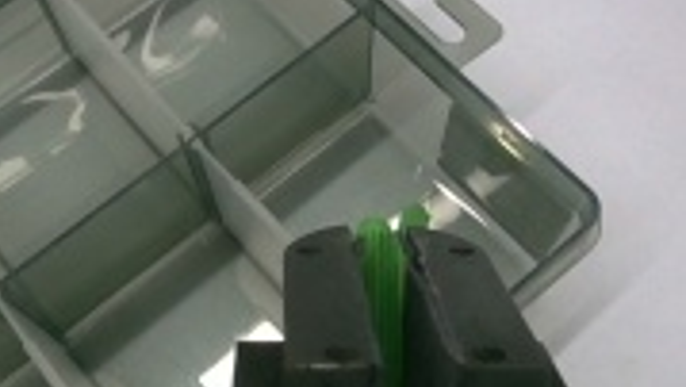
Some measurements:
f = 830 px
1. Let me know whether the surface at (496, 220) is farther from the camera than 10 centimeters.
Yes
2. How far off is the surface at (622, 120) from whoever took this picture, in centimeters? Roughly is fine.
21 centimeters
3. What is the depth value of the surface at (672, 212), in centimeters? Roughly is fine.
20 centimeters
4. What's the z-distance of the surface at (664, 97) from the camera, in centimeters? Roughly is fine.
21 centimeters
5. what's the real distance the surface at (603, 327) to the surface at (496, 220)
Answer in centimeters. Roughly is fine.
3 centimeters
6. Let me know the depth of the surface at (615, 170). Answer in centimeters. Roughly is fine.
20 centimeters
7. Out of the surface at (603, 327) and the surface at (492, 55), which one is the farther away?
The surface at (492, 55)
